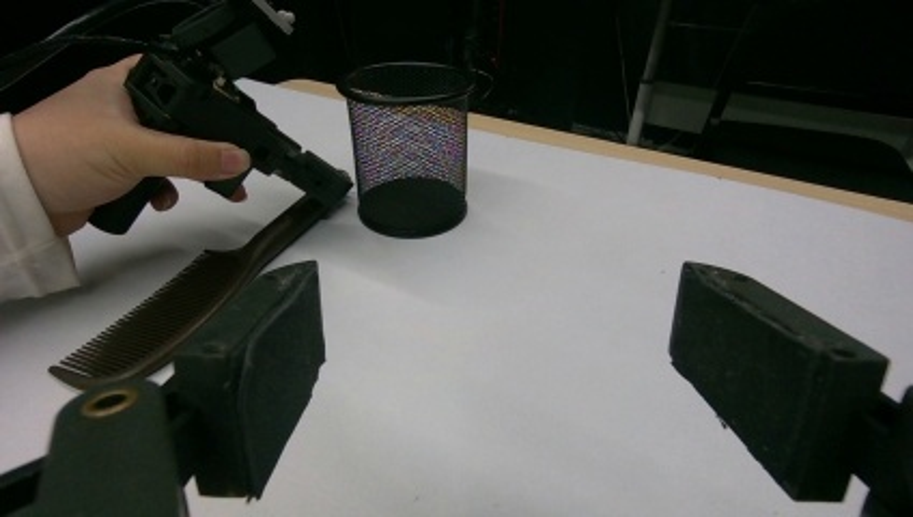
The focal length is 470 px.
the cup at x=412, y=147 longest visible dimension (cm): 12.3
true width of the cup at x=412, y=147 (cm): 7.3
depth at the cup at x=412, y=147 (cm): 29.0
